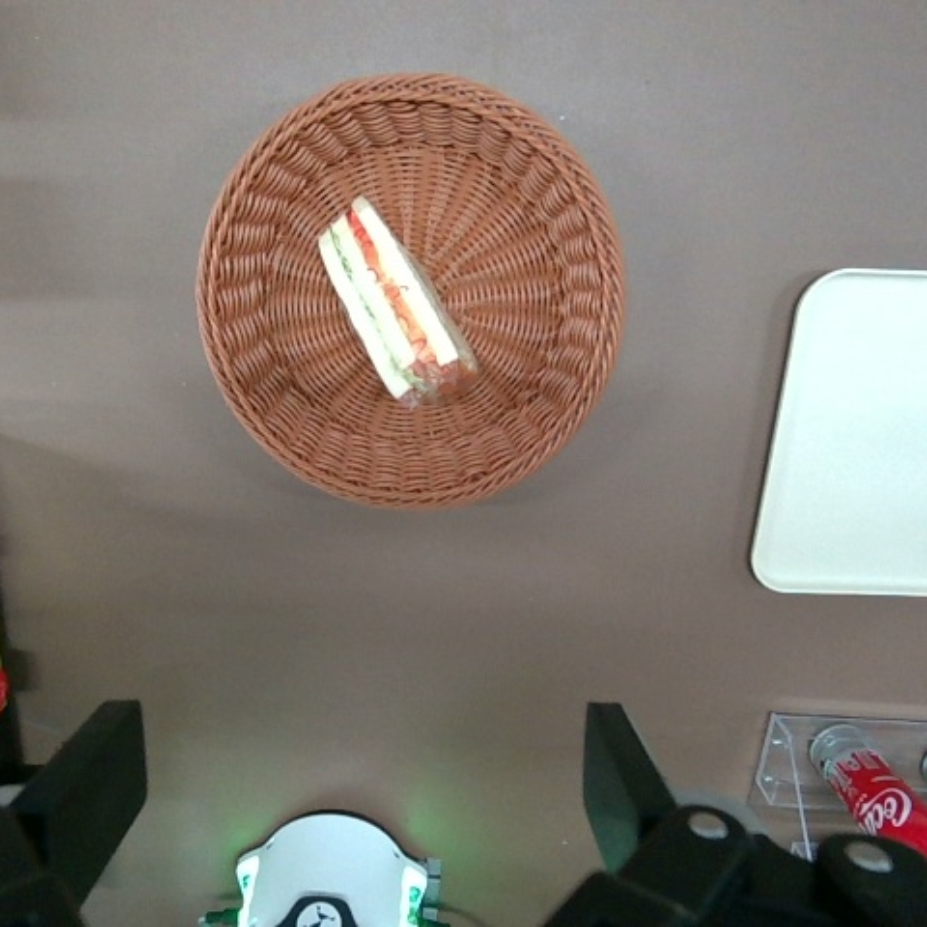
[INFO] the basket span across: 29 cm.
